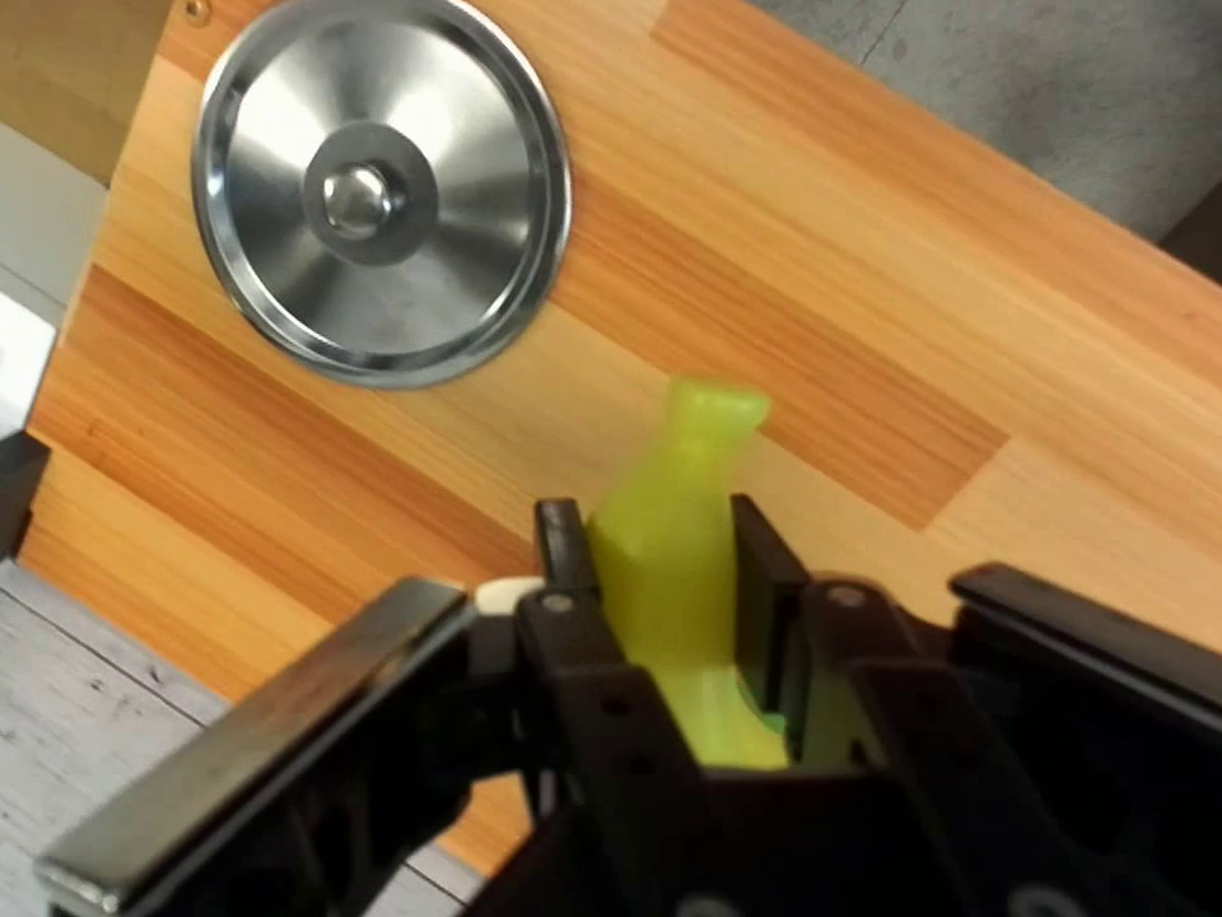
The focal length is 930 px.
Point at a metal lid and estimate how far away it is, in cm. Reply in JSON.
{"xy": [377, 144], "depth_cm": 22.9}
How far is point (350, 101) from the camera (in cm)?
22.8
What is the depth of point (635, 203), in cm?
22.0
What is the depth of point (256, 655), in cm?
29.9
